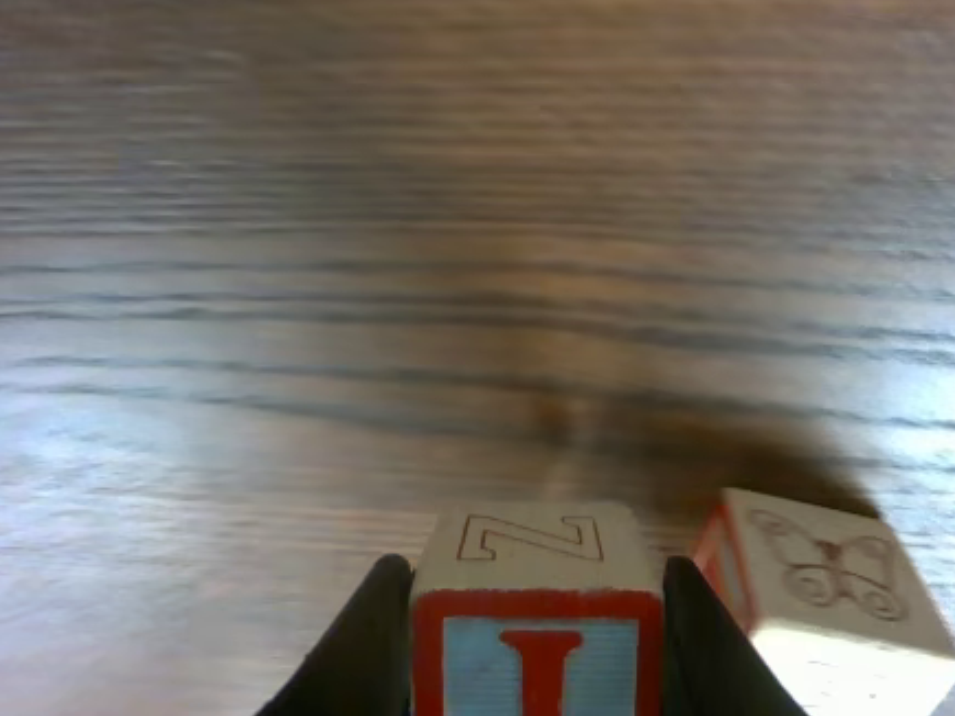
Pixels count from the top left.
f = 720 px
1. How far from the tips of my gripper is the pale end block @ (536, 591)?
That's about 1.6 cm.
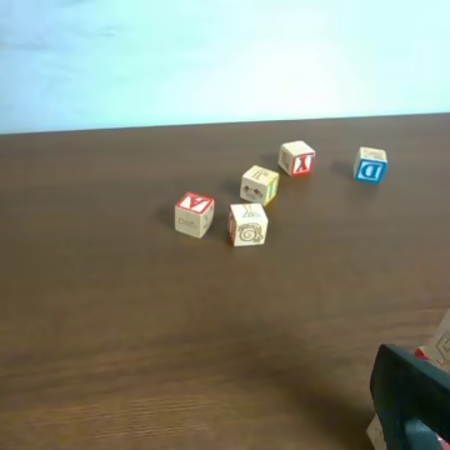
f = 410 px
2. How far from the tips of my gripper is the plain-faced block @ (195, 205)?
That's about 30.8 cm.
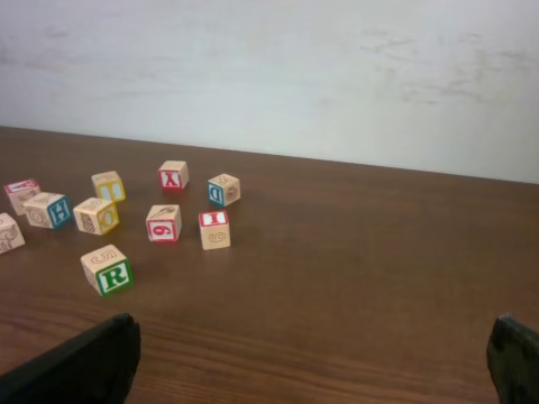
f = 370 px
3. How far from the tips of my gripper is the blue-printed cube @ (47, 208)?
That's about 43.1 cm.
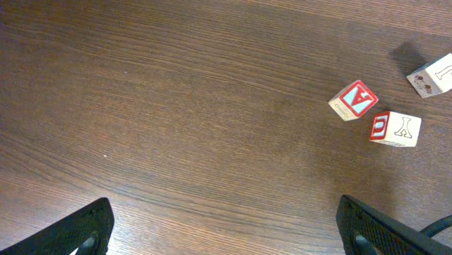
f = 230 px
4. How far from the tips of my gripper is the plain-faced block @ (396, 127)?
That's about 22.3 cm.
